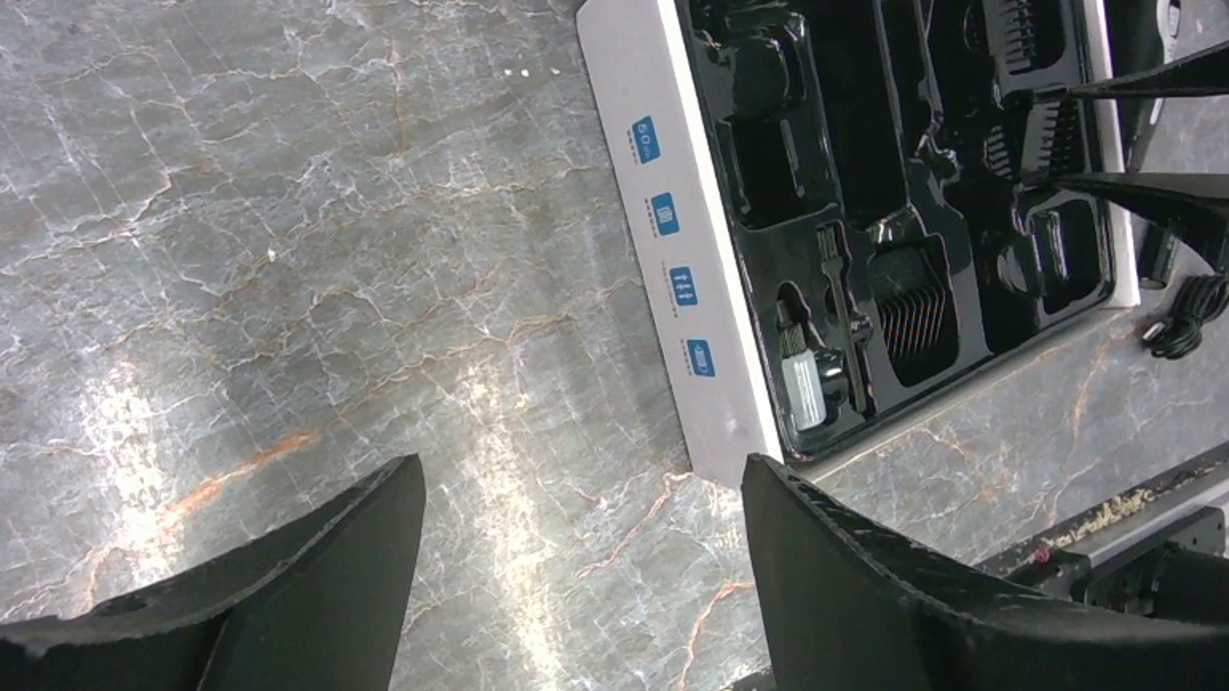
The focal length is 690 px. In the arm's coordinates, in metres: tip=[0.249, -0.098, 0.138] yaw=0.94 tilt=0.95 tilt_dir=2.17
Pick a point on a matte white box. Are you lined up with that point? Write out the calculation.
Matte white box: pixel (672, 272)
Spot straight below the gripper: (443, 431)
Gap right in the image ≈ 0.084 m
Gap up in the image ≈ 0.063 m
Image right, in the arm's axes = (cos(yaw), sin(yaw)) = (cos(0.94), sin(0.94)) = (0.590, 0.808)
Image up, in the arm's axes = (-sin(yaw), cos(yaw)) = (-0.808, 0.590)
Move = gap right × image right + gap up × image up = 0.084 × (0.590, 0.808) + 0.063 × (-0.808, 0.590) = (-0.001, 0.105) m
Target = tip + move = (0.249, -0.098) + (-0.001, 0.105) = (0.248, 0.007) m
Distance to move = √((-0.001)² + 0.105²) = 0.105 m
Lined up (within 0.02 m)? 0.105 ≥ 0.02, so no
